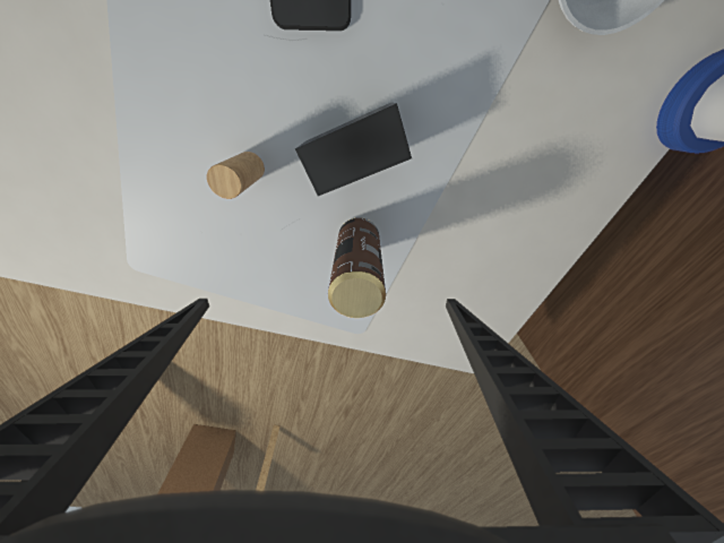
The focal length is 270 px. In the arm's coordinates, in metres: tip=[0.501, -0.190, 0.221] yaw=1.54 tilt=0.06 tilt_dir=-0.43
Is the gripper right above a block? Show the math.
Block: at (355, 149)
Where the gripper would land: (350, 174)
Error right in the image ≈ 0.008 m
Error up in the image ≈ 0.036 m
Image right, in the arm's axes = (cos(yaw), sin(yaw)) = (cos(1.54), sin(1.54)) = (0.031, 1.000)
Image up, in the arm's axes = (-sin(yaw), cos(yaw)) = (-1.000, 0.031)
Move = error right × image right + error up × image up = 0.008 × (0.031, 1.000) + 0.036 × (-1.000, 0.031) = (-0.036, 0.009) m
New position = tip + move = (0.501, -0.190) + (-0.036, 0.009) = (0.465, -0.181) m
Distance to move = √((-0.036)² + 0.009²) = 0.037 m
Lined up (within 0.02 m)? 0.037 ≥ 0.02, so no
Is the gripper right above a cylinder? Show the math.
Cylinder: at (235, 174)
Where the gripper would land: (350, 174)
Error right in the image ≈ -0.102 m
Error up in the image ≈ 0.015 m
Image right, in the arm's axes = (cos(yaw), sin(yaw)) = (cos(1.54), sin(1.54)) = (0.031, 1.000)
Image up, in the arm's axes = (-sin(yaw), cos(yaw)) = (-1.000, 0.031)
Move = error right × image right + error up × image up = -0.102 × (0.031, 1.000) + 0.015 × (-1.000, 0.031) = (-0.018, -0.102) m
New position = tip + move = (0.501, -0.190) + (-0.018, -0.102) = (0.483, -0.292) m
Distance to move = √((-0.018)² + (-0.102)²) = 0.104 m
Lined up (within 0.02 m)? 0.104 ≥ 0.02, so no
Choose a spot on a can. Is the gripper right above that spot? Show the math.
Can: at (358, 270)
Where the gripper would land: (350, 174)
Error right in the image ≈ 0.012 m
Error up in the image ≈ -0.050 m
Image right, in the arm's axes = (cos(yaw), sin(yaw)) = (cos(1.54), sin(1.54)) = (0.031, 1.000)
Image up, in the arm's axes = (-sin(yaw), cos(yaw)) = (-1.000, 0.031)
Move = error right × image right + error up × image up = 0.012 × (0.031, 1.000) + (-0.050) × (-1.000, 0.031) = (0.050, 0.010) m
New position = tip + move = (0.501, -0.190) + (0.050, 0.010) = (0.551, -0.180) m
Distance to move = √(0.050² + 0.010²) = 0.051 m
Lined up (within 0.02 m)? 0.051 ≥ 0.02, so no
